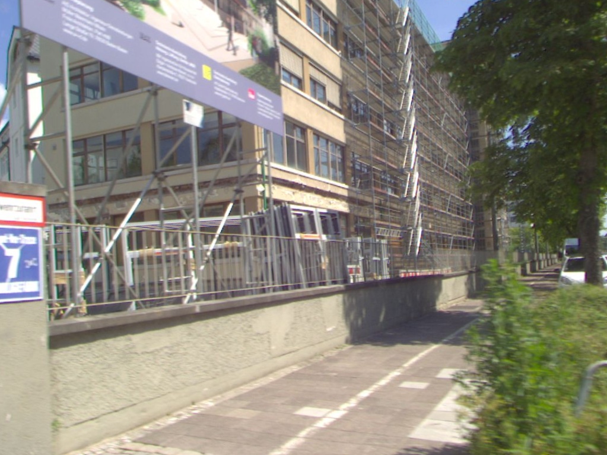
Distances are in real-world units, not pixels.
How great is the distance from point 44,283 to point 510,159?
23.8 metres

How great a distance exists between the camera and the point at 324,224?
534 inches

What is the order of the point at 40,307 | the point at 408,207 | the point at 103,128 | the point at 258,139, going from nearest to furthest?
1. the point at 40,307
2. the point at 258,139
3. the point at 103,128
4. the point at 408,207

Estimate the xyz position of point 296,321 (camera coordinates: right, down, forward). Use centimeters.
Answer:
(-10, 126, 807)

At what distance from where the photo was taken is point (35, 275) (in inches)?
159

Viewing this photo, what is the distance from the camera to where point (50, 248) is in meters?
4.45

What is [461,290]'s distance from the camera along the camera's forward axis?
1949 centimetres

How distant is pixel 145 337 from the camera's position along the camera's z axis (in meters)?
5.24

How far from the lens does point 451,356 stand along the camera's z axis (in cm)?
843

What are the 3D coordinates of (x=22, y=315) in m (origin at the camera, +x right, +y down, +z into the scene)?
(-1.93, 0.58, 3.95)

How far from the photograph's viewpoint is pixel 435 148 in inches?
2195

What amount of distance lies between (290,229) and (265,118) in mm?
2659

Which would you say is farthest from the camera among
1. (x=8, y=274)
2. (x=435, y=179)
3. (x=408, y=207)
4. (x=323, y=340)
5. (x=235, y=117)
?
(x=435, y=179)

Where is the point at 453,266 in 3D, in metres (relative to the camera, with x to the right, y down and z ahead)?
(4.93, 1.22, 19.21)

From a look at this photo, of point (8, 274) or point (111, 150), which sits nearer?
point (8, 274)

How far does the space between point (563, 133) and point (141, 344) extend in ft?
33.9

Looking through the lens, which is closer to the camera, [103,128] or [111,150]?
[103,128]

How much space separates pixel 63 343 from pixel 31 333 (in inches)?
15.1

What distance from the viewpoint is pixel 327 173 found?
113ft

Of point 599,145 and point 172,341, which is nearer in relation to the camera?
point 172,341

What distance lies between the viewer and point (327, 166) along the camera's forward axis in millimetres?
34661

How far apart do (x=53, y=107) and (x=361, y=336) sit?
264 inches

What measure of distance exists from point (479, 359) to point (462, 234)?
57348 millimetres
